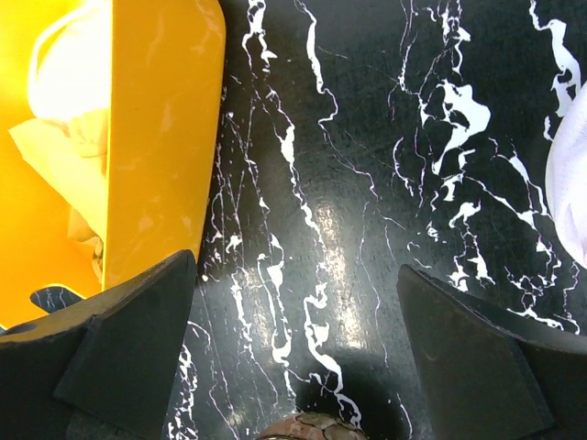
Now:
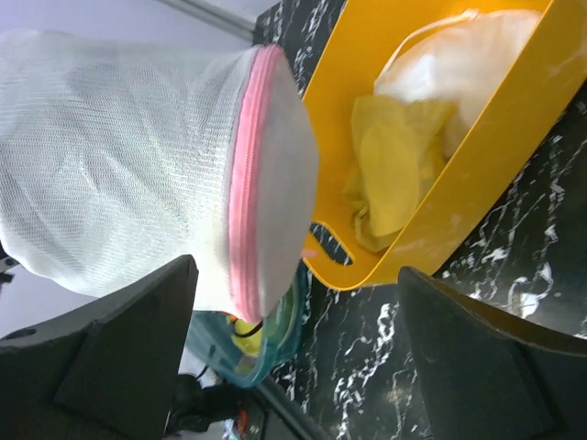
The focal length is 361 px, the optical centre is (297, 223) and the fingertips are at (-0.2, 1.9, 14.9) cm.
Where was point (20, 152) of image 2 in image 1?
out of view
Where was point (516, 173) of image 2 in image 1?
[213, 158]
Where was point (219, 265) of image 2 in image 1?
out of view
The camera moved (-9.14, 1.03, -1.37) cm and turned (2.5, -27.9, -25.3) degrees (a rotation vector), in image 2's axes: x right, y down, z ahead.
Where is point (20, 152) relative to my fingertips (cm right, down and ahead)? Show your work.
In image 1: out of view, so can't triangulate
Estimated depth ≈ 16.0 cm
Right of the camera ≈ -12.5 cm
Down from the camera ≈ -3.2 cm
Offset = (right, down, depth) − fingertips = (-12.5, -3.2, 16.0) − (-0.2, 1.9, 14.9) = (-12.3, -5.1, 1.1) cm
Between the fingers? no
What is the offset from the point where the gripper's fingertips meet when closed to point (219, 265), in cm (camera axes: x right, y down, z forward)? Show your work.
In image 1: out of view, so can't triangulate
Estimated depth ≈ 16.5 cm
Right of the camera = (x − centre x) × depth ÷ focal length = (219 − 297) × 16.5 ÷ 361 = -3.6 cm
Down from the camera = (y − centre y) × depth ÷ focal length = (265 − 223) × 16.5 ÷ 361 = 1.9 cm
Offset = (right, down, depth) − fingertips = (-3.6, 1.9, 16.5) − (-0.2, 1.9, 14.9) = (-3.4, 0.0, 1.6) cm
Between the fingers? maybe
